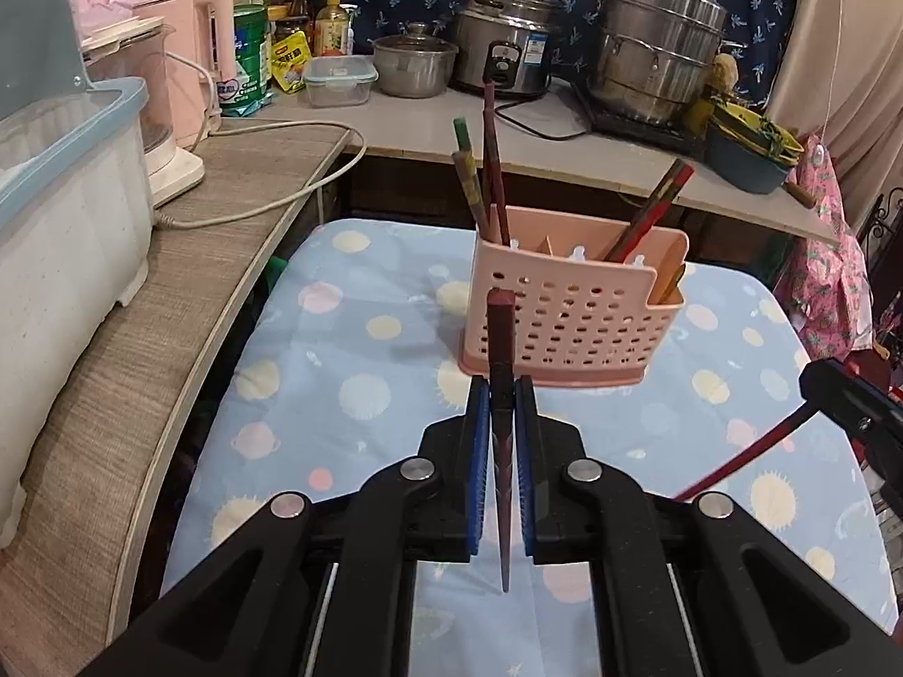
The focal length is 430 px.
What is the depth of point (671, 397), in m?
0.397
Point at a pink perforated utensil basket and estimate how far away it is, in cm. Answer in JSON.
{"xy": [590, 325], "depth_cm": 34.3}
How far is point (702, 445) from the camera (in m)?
0.354
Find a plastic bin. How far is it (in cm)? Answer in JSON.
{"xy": [333, 79], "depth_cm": 68.3}
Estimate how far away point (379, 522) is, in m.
0.060
